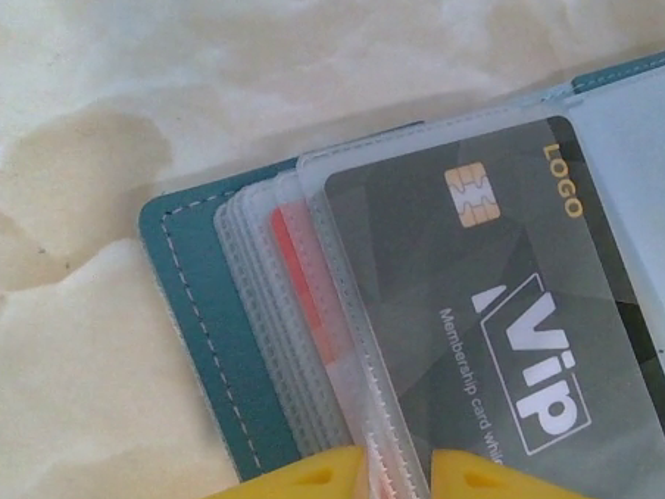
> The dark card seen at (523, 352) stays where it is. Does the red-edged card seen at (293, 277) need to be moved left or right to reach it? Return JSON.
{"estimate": "right"}
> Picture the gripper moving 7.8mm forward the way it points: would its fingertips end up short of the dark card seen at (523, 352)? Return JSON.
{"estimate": true}
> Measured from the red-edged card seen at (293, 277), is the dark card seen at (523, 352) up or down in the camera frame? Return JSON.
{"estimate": "down"}
